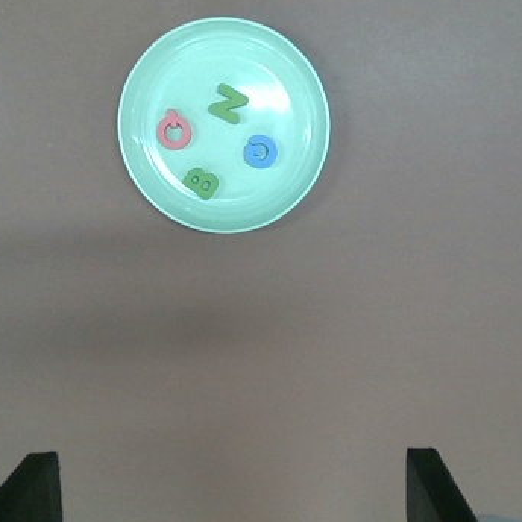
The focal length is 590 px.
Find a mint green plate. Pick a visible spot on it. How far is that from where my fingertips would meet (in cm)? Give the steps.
Where the fingertips would meet: pixel (233, 460), depth ~ 16.4 cm
Mint green plate: pixel (223, 119), depth ~ 56.7 cm
Ahead = object depth - fingertip depth = 56.7 - 16.4 = 40.3 cm
Right of the fingertips ~ -3.6 cm
Down from the fingertips ~ -18.3 cm
Total distance = sqrt(ahead**2 + right**2 + down**2) = sqrt(40.3**2 + (-3.6)**2 + (-18.3)**2) = 44.4 cm
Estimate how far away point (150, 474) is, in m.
0.639
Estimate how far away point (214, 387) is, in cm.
62.0
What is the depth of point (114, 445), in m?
0.634
